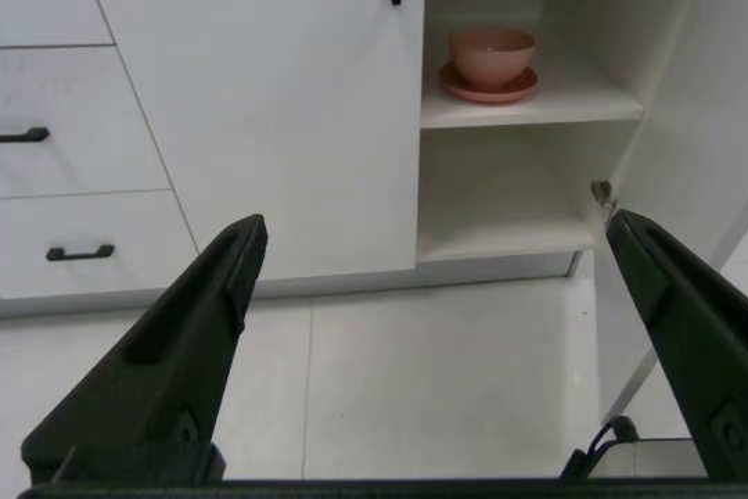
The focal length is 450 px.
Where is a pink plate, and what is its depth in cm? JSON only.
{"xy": [518, 88], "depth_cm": 75.1}
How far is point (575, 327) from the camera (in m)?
0.914
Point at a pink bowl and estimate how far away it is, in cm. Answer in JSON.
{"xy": [485, 68], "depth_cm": 72.9}
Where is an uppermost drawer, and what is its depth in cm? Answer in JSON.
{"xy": [9, 22], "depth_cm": 54.9}
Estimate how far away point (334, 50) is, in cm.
58.7
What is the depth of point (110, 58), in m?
0.581
